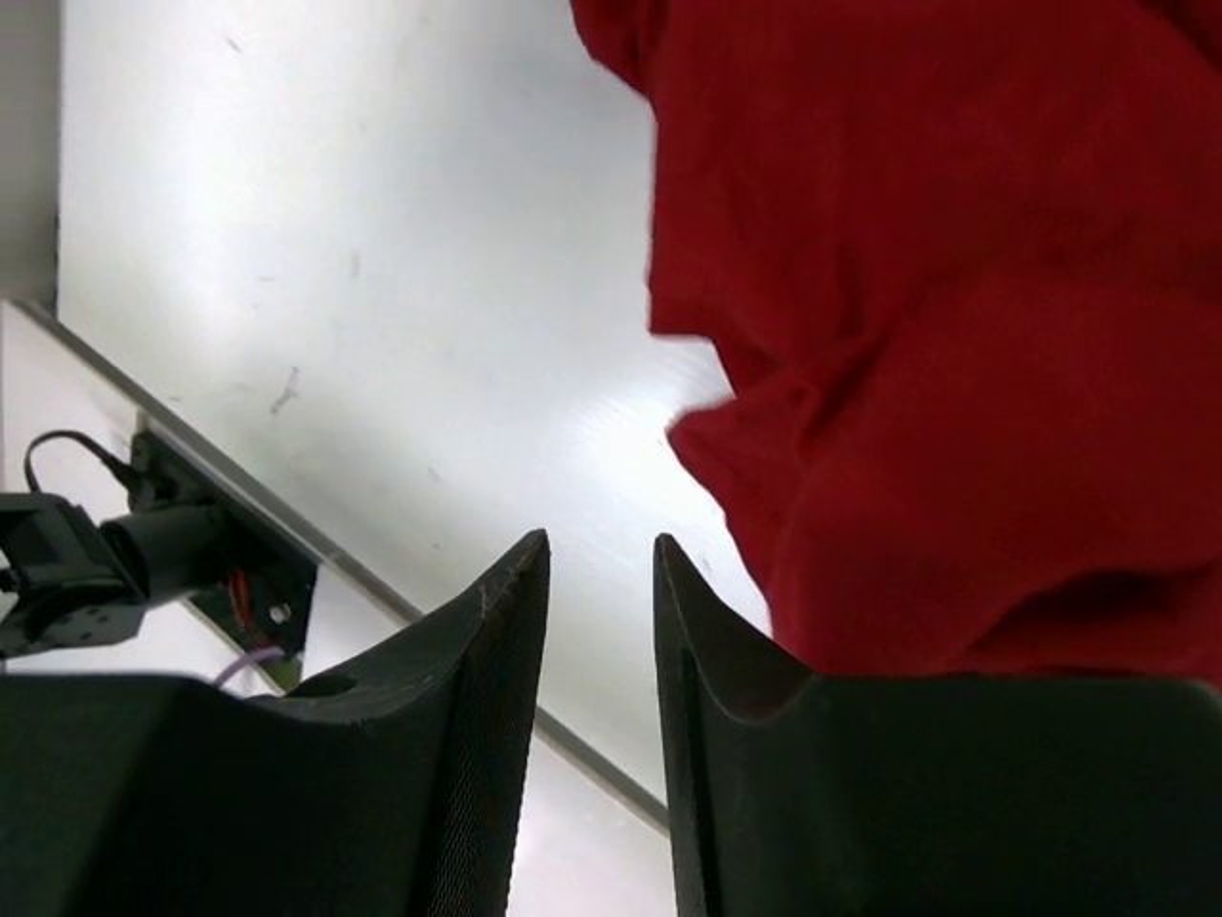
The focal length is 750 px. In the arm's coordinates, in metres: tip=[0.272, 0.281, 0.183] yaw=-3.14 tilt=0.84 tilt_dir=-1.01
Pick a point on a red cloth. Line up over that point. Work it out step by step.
Red cloth: pixel (940, 211)
Going straight down, the gripper lands at: (794, 455)
Error right in the picture ≈ 0.039 m
Error up in the picture ≈ 0.076 m
Picture right, in the arm's axes = (cos(yaw), sin(yaw)) = (cos(-3.14), sin(-3.14)) = (-1.000, -0.002)
Picture up, in the arm's axes = (-sin(yaw), cos(yaw)) = (0.002, -1.000)
Move = error right · picture right + error up · picture up = 0.039 · (-1.000, -0.002) + 0.076 · (0.002, -1.000) = (-0.039, -0.076) m
Target = tip + move = (0.272, 0.281) + (-0.039, -0.076) = (0.233, 0.205) m
Distance to move = √((-0.039)² + (-0.076)²) = 0.085 m
Lined up before the move (within 0.02 m)? 0.085 ≥ 0.02, so no
